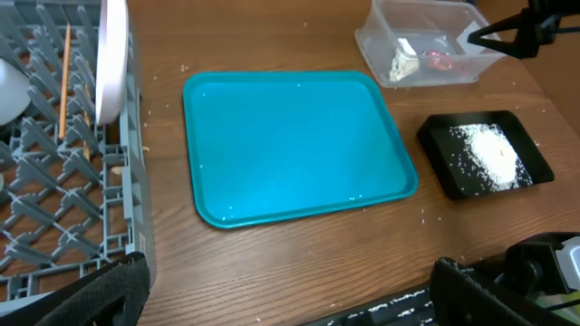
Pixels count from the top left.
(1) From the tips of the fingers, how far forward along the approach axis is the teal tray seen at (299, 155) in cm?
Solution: Looks like 42.2 centimetres.
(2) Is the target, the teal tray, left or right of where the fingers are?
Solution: From what I can see, right.
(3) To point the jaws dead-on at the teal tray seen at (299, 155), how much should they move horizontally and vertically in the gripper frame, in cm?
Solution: You'd move 1.5 centimetres to the right and 15.2 centimetres down.
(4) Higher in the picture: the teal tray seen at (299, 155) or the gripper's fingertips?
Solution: The teal tray seen at (299, 155) is higher in the picture.
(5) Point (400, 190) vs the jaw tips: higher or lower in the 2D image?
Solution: In the 2D image, point (400, 190) appears higher than the jaw tips.
